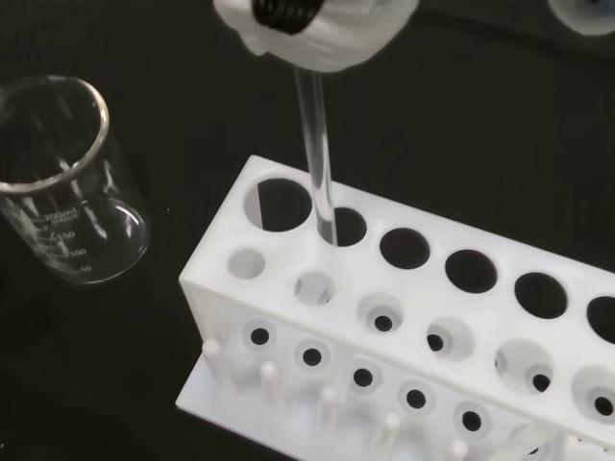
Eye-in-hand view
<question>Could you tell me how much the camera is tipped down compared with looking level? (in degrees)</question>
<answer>59</answer>
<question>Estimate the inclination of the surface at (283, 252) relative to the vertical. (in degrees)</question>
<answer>89</answer>
